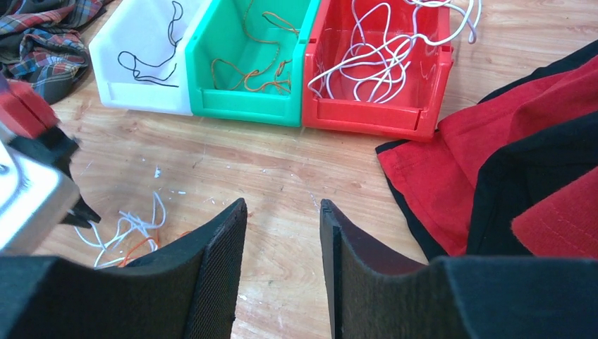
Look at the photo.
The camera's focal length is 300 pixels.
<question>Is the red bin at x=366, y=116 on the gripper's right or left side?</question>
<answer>Right.</answer>
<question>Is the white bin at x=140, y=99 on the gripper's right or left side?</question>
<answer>Left.</answer>
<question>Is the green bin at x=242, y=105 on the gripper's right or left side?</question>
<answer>Left.</answer>
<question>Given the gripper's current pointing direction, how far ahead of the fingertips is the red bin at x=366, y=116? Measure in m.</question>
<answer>The red bin at x=366, y=116 is 0.133 m ahead.</answer>
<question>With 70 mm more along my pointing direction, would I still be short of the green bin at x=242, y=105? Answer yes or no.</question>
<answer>Yes</answer>
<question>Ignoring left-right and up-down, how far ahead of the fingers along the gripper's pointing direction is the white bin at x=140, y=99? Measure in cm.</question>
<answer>That'd be 19.2 cm.</answer>
